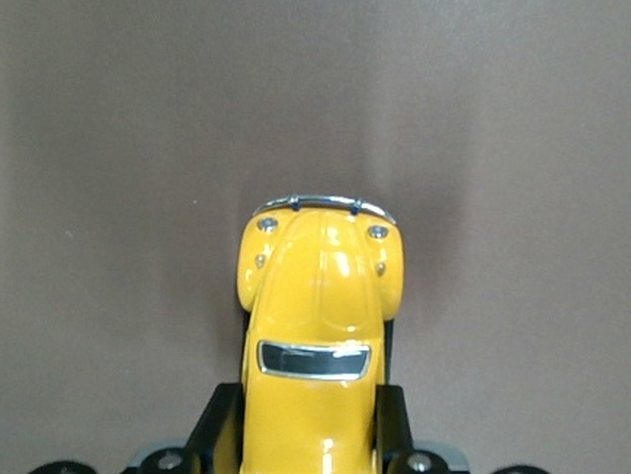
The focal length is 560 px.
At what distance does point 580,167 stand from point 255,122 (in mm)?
100

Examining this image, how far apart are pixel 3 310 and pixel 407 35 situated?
0.479ft

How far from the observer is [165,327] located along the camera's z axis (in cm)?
17.5

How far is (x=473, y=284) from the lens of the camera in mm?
172

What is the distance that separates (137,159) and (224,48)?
0.041 metres

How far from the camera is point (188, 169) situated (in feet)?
0.552

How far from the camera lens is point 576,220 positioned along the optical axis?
0.169 metres

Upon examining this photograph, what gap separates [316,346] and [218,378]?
0.046 m

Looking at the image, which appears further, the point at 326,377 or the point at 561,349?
the point at 561,349

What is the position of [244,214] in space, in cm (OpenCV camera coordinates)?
(-2.1, -0.7, 17.0)

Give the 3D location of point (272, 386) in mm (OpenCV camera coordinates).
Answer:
(-11, 38, 146)

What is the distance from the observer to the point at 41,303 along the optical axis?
6.87 inches

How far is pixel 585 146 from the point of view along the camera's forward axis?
165 millimetres

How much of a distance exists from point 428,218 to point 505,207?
0.079ft

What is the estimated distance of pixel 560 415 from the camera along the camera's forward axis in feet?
0.584

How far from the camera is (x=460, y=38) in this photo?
0.161m

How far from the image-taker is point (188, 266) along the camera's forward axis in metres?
0.172

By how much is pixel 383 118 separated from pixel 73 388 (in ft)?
0.411

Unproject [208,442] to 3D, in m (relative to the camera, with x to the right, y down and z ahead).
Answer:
(-0.024, 0.047, 0.131)

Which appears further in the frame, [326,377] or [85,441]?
[85,441]
